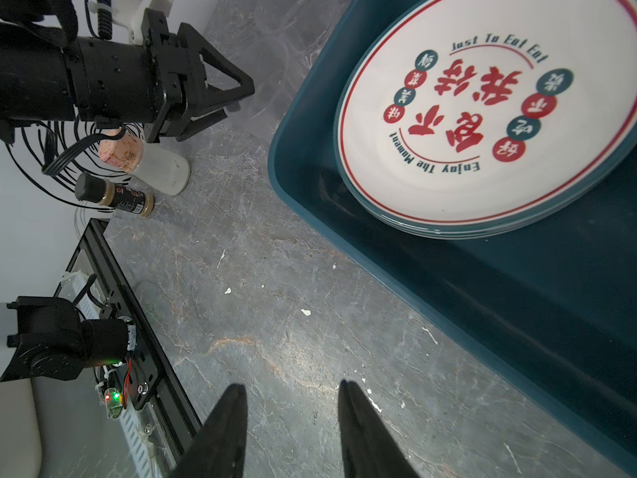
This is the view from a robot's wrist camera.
The distance from the gripper fingertips to the dark teal plastic bin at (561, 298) is what? [cm] 20.6
